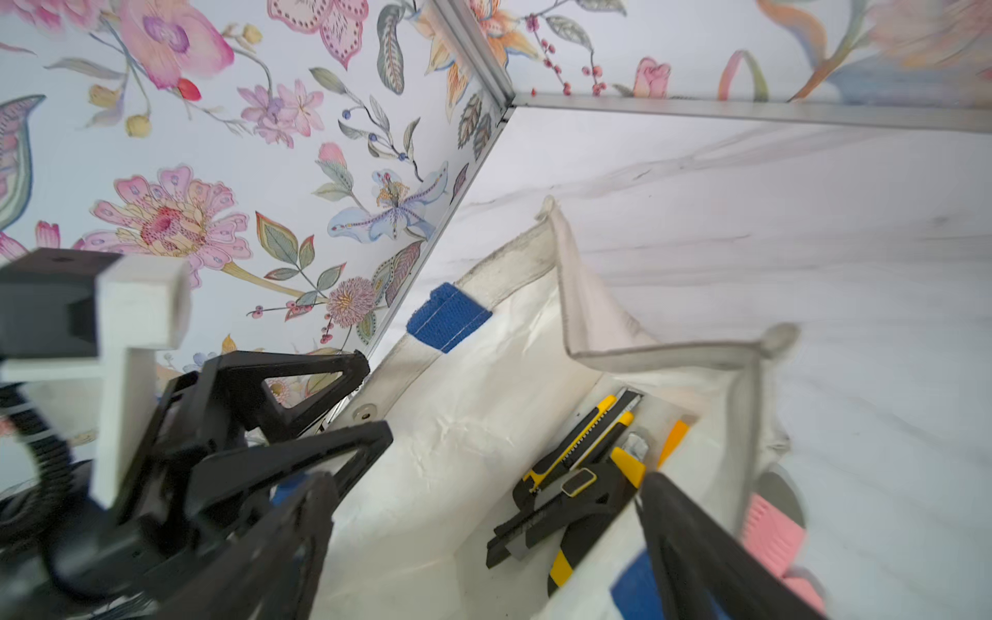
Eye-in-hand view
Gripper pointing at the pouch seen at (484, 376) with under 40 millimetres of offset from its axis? no
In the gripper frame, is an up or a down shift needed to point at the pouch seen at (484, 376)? You'd move down.
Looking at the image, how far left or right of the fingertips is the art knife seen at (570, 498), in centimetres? Looks like 6.8 centimetres right.
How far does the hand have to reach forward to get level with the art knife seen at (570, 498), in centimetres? That'd be 12.2 centimetres.
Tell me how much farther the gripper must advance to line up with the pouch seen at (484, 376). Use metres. Approx. 0.140 metres.
